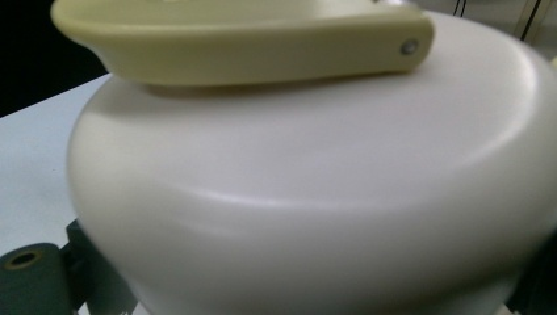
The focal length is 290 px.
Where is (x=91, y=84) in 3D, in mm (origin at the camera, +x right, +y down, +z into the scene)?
(-249, -97, 379)

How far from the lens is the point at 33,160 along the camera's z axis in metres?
0.249

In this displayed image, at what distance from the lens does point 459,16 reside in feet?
3.640

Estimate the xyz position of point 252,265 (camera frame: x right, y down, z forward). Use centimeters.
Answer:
(-0.4, 1.8, 4.8)

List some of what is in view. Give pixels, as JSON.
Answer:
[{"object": "lid", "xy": [315, 190]}]

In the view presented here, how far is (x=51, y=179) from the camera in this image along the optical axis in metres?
0.225

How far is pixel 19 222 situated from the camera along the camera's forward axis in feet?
0.628

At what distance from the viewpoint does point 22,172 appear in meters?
0.237

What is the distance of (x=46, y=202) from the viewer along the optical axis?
8.02 inches

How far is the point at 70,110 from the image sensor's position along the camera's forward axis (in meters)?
0.321

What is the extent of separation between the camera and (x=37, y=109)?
1.099 ft
